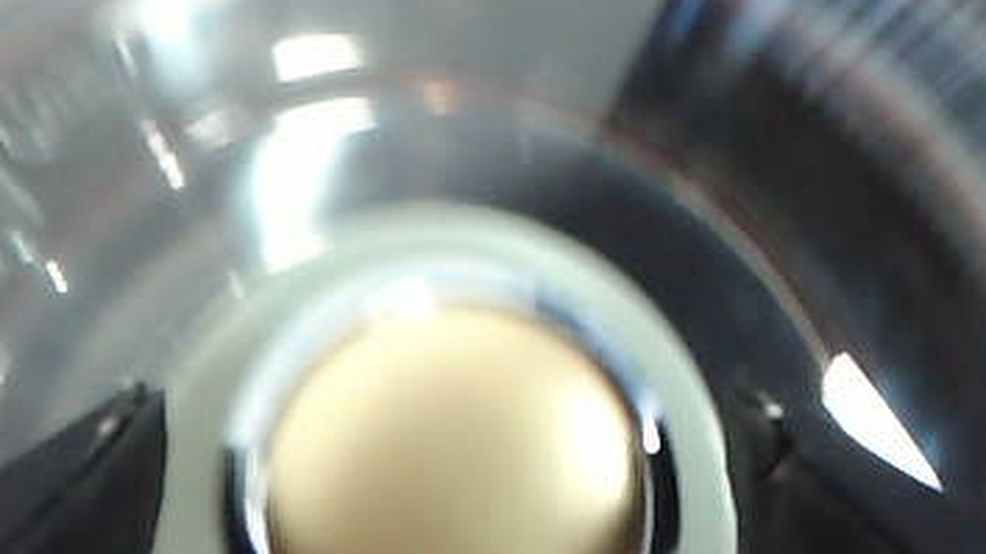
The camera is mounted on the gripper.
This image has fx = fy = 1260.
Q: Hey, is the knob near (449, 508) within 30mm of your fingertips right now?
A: Yes
